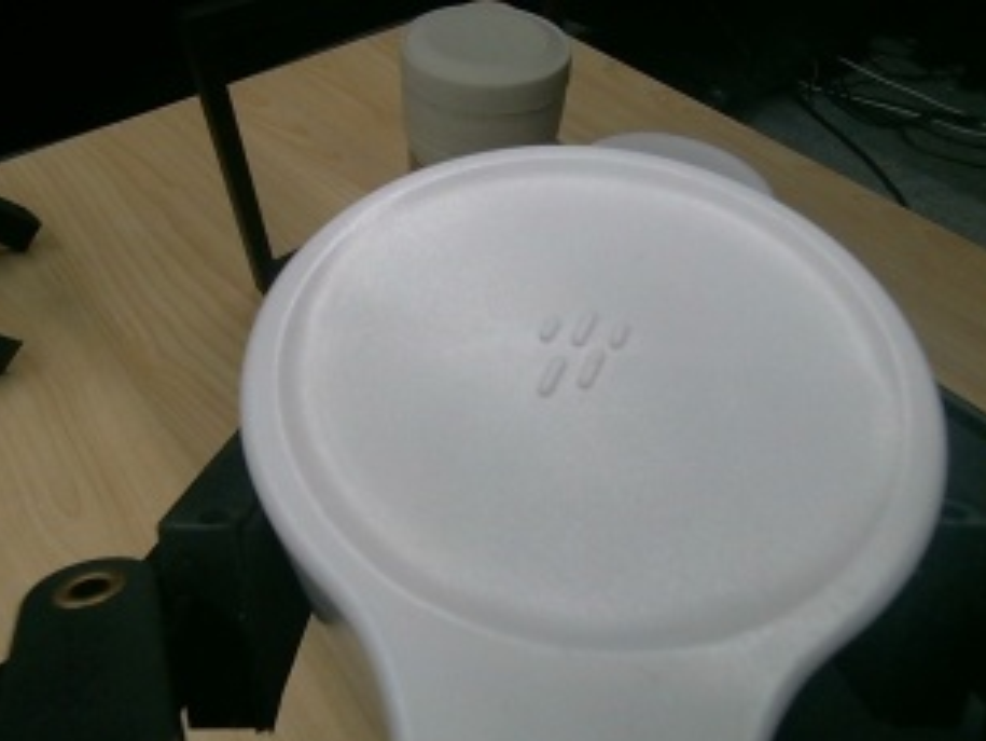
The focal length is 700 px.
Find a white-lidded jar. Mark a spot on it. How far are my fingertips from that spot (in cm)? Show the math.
Where the fingertips would meet: at (529, 442), depth ≈ 11.2 cm
White-lidded jar: at (486, 53), depth ≈ 22.3 cm
Ahead = object depth - fingertip depth = 22.3 - 11.2 = 11.1 cm
Right of the fingertips ≈ -0.5 cm
Down from the fingertips ≈ -11.6 cm
Distance = √(ahead² + right² + down²) = √(11.1² + (-0.5)² + (-11.6)²) = 16.1 cm
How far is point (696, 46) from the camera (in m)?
1.637
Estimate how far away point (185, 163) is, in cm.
43.8
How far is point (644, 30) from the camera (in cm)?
172.0
